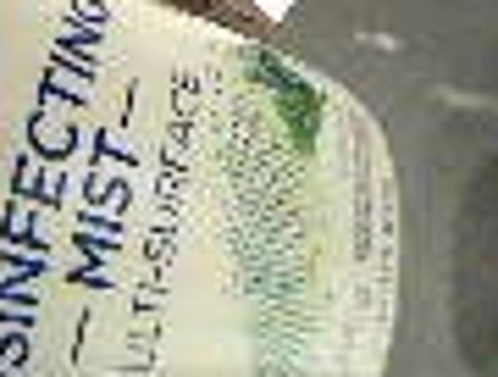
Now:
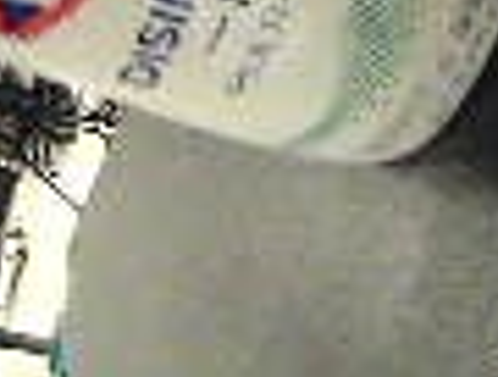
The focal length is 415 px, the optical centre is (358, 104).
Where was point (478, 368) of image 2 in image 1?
out of view
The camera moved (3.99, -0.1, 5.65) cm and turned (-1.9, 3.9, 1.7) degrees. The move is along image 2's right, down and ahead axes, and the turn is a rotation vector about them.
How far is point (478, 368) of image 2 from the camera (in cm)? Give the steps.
Same point in image 1: out of view, so can't triangulate
Estimated depth: about 9.2 cm
